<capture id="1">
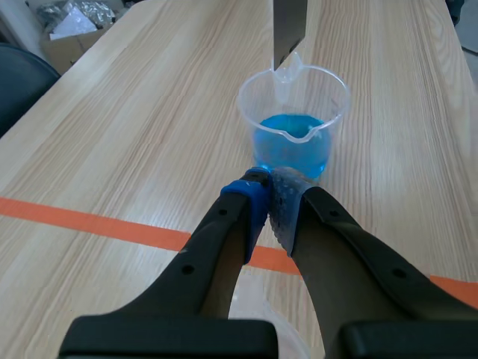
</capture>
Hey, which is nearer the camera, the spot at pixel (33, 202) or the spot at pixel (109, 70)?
It looks like the spot at pixel (33, 202) is nearer.

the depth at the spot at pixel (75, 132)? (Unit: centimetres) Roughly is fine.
That's 39 cm.

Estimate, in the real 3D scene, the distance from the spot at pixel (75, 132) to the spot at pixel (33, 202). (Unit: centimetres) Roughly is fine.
The distance is about 11 cm.

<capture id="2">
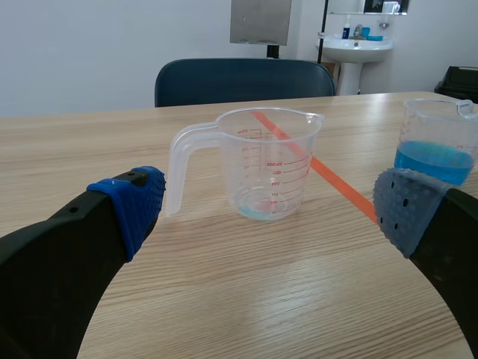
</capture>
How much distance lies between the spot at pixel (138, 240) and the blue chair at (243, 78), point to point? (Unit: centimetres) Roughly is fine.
Around 65 cm.

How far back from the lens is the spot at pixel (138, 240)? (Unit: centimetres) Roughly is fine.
I'd estimate 10 cm.

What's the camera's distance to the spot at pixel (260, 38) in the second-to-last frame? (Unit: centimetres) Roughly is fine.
Roughly 49 cm from the viewpoint.

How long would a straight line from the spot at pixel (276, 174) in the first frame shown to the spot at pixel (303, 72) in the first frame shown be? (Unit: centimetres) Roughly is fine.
It's about 20 cm.

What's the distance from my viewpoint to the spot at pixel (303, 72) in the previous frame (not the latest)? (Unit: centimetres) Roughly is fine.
Approximately 28 cm.

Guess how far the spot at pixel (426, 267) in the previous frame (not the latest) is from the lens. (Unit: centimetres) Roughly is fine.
The spot at pixel (426, 267) in the previous frame (not the latest) sits about 23 cm away.

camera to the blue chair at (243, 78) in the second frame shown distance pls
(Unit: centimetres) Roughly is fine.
Maybe 69 cm.

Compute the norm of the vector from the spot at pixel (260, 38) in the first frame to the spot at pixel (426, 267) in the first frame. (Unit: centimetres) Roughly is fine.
My estimate is 42 cm.

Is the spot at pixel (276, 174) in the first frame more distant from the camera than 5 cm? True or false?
true

